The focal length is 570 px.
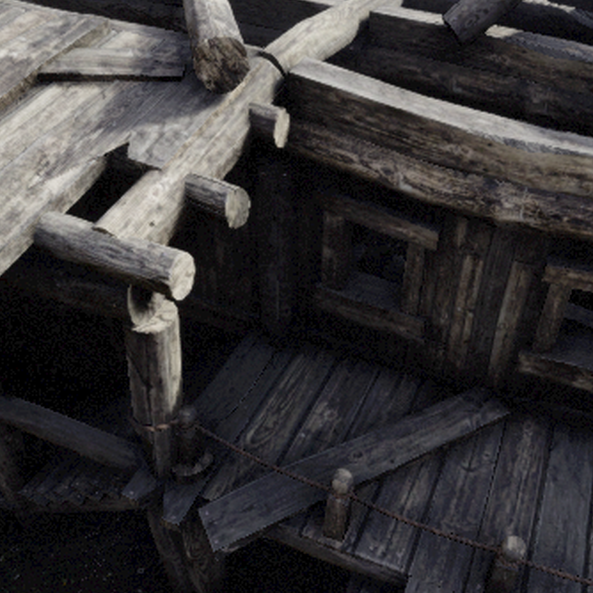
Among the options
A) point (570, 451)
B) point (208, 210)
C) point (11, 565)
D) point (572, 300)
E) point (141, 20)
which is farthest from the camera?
point (572, 300)

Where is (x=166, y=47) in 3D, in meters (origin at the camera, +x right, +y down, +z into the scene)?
(-1.13, -2.26, 5.59)

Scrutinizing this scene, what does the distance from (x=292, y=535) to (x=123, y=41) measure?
192 inches

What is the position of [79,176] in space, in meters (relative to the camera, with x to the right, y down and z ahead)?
(-1.54, -0.85, 4.50)

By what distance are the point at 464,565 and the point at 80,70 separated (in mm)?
5497

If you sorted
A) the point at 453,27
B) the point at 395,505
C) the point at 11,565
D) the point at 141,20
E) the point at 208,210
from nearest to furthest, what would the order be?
the point at 208,210
the point at 395,505
the point at 453,27
the point at 11,565
the point at 141,20

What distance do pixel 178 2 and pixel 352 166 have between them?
420cm

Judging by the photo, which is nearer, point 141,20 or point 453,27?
point 453,27

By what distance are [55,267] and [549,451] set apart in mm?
5056

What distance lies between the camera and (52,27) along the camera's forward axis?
569 centimetres

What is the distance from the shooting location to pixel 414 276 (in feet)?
19.3

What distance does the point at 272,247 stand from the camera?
637cm

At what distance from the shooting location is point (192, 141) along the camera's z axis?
4.72 m

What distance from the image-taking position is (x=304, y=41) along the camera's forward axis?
19.2 feet

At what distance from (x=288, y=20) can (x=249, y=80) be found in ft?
9.25

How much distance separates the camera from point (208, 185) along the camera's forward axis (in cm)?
443

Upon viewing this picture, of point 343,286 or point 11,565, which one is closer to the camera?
point 343,286

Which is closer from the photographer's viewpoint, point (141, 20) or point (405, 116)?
point (405, 116)

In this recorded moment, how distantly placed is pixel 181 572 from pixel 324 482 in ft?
8.13

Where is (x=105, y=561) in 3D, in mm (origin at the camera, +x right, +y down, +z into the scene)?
(-2446, 3516, 7708)

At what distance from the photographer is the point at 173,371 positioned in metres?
5.01

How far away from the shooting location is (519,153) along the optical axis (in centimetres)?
474

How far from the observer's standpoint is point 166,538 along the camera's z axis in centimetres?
622
